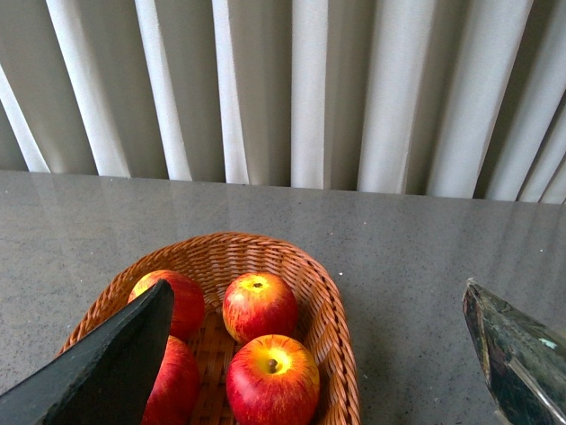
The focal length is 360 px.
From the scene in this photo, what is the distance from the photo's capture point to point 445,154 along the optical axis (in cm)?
62.6

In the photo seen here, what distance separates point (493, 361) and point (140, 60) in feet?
2.251

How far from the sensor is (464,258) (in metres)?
0.506

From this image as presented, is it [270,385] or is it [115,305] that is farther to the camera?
[115,305]

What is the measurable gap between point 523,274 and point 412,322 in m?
0.193

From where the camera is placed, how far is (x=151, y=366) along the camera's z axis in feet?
0.284

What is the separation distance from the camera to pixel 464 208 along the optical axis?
62.4 centimetres

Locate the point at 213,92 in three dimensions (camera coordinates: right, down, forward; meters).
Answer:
(-0.124, -0.213, 0.639)

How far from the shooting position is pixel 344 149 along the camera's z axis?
65.8 centimetres

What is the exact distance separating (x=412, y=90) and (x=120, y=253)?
50.2 cm

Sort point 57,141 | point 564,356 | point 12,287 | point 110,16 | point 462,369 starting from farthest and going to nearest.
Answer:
1. point 57,141
2. point 110,16
3. point 12,287
4. point 462,369
5. point 564,356

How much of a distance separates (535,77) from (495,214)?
0.715ft

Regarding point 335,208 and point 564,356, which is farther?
point 335,208

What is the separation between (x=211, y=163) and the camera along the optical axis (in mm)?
711

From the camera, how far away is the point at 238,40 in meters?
0.542

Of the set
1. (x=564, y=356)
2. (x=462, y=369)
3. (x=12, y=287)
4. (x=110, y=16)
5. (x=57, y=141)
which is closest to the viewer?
(x=564, y=356)

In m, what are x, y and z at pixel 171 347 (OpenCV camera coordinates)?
(-0.088, 0.106, 0.278)

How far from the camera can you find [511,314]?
8.2 cm

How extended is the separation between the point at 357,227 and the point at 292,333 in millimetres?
271

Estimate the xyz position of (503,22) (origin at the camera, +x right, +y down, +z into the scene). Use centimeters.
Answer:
(30.3, -26.1, 49.1)

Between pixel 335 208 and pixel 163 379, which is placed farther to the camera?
pixel 335 208

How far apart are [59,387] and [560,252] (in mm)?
639

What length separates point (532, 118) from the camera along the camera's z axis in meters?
0.562
